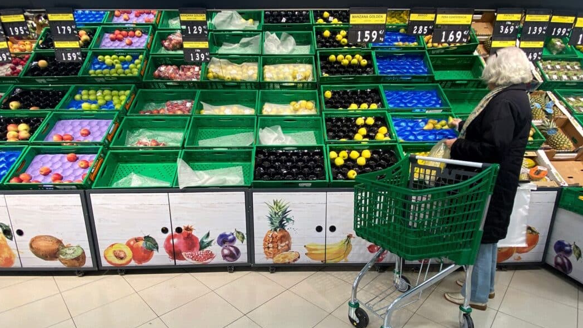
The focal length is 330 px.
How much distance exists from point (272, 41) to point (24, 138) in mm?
2805

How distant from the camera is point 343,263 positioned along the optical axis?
304 centimetres

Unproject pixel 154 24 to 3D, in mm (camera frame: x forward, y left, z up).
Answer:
(4279, 1763, 1789)

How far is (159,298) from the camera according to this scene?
2.75 meters

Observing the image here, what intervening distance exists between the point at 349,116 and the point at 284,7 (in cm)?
196

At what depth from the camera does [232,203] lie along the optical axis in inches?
113

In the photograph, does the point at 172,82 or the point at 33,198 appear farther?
the point at 172,82

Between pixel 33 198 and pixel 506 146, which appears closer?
pixel 506 146

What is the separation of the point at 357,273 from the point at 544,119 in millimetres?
2569

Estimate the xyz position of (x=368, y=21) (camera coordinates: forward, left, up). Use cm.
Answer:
(257, -60, 110)

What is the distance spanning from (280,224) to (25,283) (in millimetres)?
2351

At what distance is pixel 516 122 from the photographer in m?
2.05

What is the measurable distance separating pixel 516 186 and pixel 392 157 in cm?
111

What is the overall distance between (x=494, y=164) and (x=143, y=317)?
104 inches

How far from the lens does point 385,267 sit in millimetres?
3116

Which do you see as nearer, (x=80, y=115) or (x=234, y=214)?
(x=234, y=214)

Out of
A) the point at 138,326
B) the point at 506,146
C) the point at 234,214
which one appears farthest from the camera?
the point at 234,214

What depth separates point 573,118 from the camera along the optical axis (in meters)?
3.50

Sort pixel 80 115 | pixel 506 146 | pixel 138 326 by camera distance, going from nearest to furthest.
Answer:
pixel 506 146, pixel 138 326, pixel 80 115

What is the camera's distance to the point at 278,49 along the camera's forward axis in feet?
13.4

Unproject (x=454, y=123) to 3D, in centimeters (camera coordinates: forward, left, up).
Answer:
(263, -130, 32)

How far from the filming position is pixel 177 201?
286 cm

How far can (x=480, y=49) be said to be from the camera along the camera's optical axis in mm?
4111
